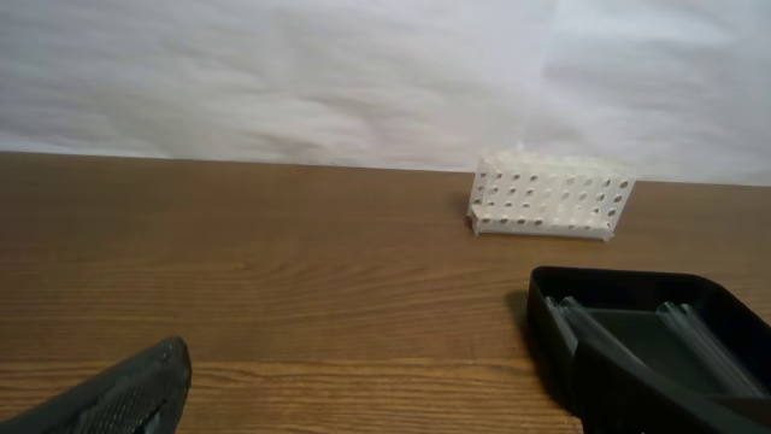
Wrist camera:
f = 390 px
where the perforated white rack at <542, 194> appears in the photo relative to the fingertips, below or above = above
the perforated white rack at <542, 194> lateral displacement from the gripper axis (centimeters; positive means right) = 18
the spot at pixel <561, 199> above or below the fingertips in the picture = above
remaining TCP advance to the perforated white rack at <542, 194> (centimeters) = 37
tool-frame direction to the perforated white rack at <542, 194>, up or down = down
